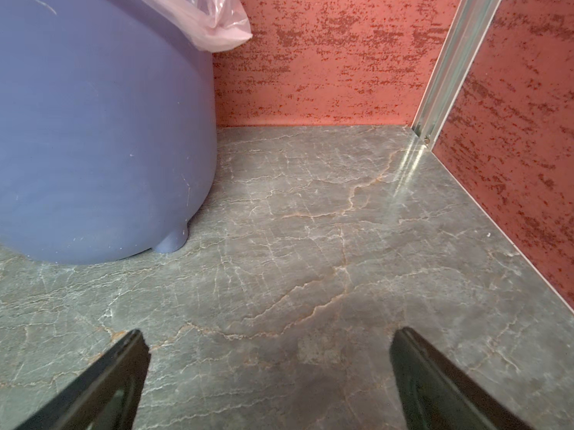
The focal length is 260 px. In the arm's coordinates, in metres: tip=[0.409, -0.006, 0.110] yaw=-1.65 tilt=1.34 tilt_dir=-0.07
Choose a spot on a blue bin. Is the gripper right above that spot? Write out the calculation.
Blue bin: pixel (61, 130)
Spot straight below the gripper: (270, 421)
Offset right in the picture ≈ -0.106 m
Offset up in the picture ≈ 0.081 m
Picture right, in the arm's axes = (cos(yaw), sin(yaw)) = (cos(-1.65), sin(-1.65)) = (-0.079, -0.997)
Picture up, in the arm's axes = (-sin(yaw), cos(yaw)) = (0.997, -0.079)
Move = offset right × picture right + offset up × picture up = -0.106 × (-0.079, -0.997) + 0.081 × (0.997, -0.079) = (0.089, 0.099) m
Target = tip + move = (0.409, -0.006) + (0.089, 0.099) = (0.498, 0.093) m
Length of the move = √(0.089² + 0.099²) = 0.133 m
Lined up (within 0.02 m)? 0.133 ≥ 0.02, so no
